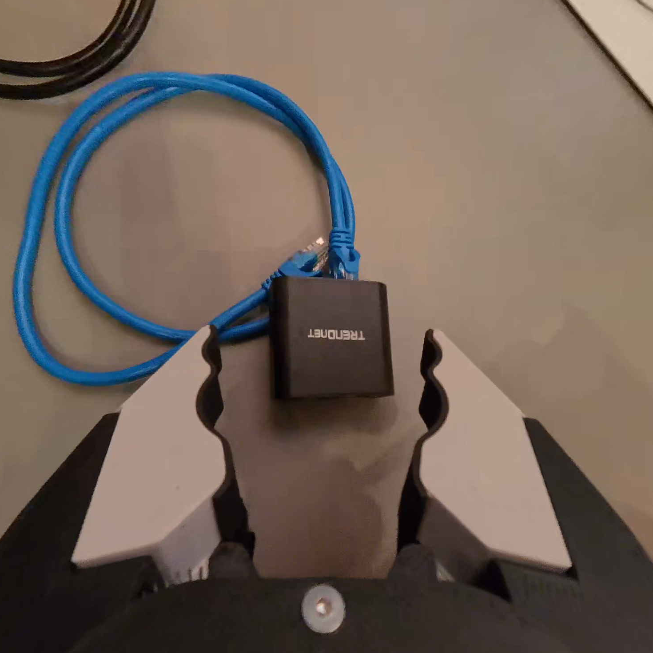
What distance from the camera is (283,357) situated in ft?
0.47

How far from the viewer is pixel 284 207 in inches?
7.70

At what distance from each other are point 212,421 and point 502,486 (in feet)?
0.24

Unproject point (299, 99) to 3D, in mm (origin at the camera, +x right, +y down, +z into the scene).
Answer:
(-16, -126, 217)

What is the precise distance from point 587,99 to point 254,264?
236 mm

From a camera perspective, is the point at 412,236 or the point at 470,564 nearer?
the point at 470,564

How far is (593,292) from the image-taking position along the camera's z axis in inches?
7.93

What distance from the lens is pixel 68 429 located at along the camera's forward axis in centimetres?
14.9

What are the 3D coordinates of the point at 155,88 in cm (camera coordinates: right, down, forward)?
(-9.0, -12.2, 20.0)

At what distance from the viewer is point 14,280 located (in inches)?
6.28

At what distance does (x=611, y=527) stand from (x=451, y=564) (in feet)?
0.10

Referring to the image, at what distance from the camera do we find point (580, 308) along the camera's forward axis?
0.20 meters

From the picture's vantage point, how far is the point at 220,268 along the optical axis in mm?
181

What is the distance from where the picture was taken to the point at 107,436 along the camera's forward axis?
78 mm

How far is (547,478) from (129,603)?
0.257 ft

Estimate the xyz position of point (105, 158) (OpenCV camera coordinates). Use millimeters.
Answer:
(-114, -84, 191)

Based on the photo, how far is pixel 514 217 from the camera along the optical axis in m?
0.21

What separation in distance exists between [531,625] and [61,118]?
10.50 inches

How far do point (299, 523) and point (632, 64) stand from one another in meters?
0.34
